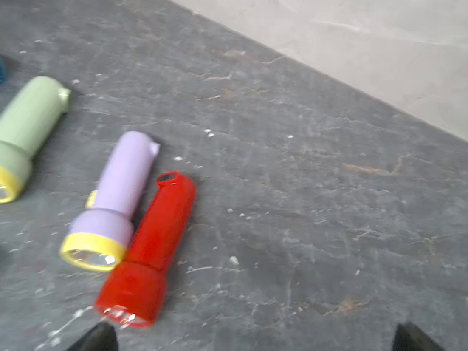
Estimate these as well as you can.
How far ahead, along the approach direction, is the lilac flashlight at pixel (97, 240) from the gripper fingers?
about 4.2 inches
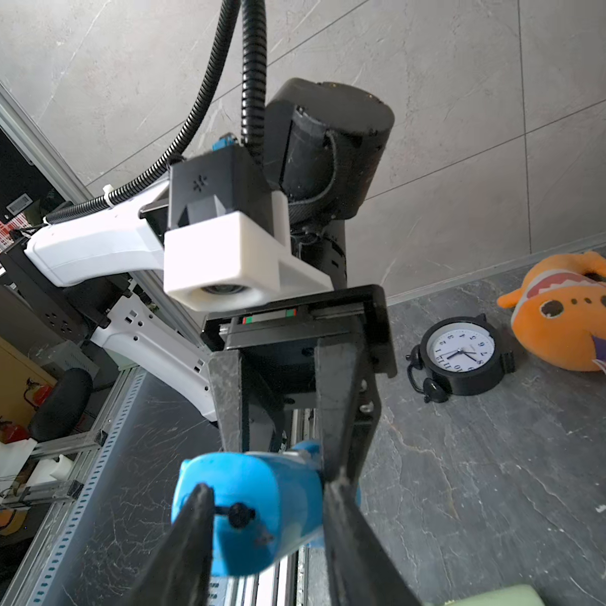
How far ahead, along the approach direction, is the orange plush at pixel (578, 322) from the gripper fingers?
about 10.6 inches
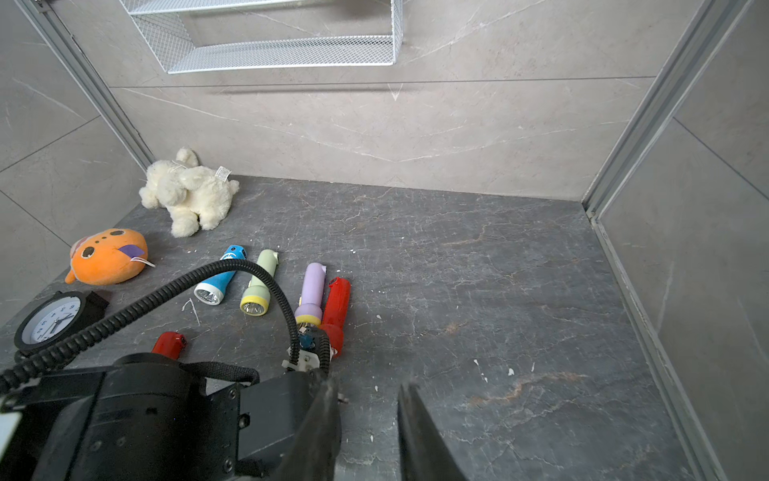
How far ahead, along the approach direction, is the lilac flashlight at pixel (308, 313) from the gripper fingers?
about 10.7 inches
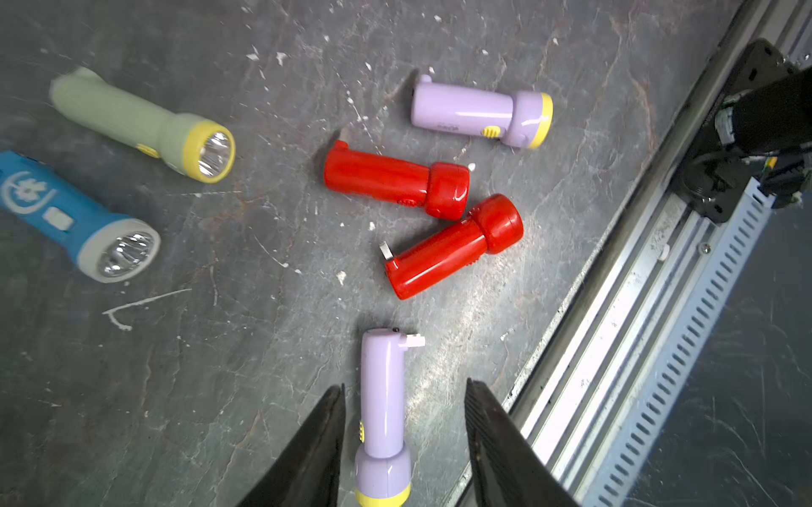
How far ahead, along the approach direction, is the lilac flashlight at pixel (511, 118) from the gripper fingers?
about 8.0 inches
